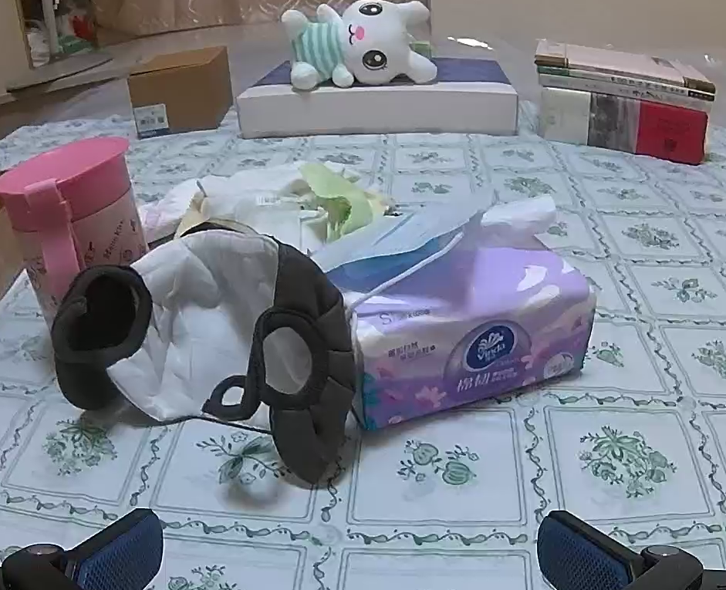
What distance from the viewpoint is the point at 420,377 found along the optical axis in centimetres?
28.4

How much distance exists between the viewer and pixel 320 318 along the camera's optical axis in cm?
25.7

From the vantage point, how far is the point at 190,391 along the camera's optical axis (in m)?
0.32

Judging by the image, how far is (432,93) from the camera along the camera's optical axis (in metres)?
0.70

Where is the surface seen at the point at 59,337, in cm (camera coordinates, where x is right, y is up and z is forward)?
(-16.1, -1.8, 27.7)

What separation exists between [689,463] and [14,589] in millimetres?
307

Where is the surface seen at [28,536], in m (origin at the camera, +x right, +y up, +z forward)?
(-0.177, -0.121, 0.247)

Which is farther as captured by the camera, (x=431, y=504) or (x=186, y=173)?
(x=186, y=173)

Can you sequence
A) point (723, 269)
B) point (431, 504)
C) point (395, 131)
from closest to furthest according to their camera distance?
point (431, 504) < point (723, 269) < point (395, 131)

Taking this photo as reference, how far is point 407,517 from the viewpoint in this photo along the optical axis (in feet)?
0.84

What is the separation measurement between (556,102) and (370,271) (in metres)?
0.54

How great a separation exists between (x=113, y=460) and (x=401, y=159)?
0.47 meters

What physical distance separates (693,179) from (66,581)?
0.71m

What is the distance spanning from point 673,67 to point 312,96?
0.51 metres

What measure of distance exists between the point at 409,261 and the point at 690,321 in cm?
24.1

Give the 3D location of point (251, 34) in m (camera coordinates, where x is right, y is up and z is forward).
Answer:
(-0.388, 0.950, 1.909)

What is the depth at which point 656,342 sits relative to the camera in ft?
1.16

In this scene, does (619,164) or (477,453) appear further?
(619,164)

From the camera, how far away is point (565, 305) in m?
0.29

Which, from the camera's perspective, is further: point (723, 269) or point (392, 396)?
point (723, 269)

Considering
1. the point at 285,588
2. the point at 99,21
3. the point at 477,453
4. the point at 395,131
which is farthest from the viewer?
the point at 99,21

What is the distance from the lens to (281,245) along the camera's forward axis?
0.837 ft

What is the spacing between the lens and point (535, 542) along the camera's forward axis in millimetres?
239
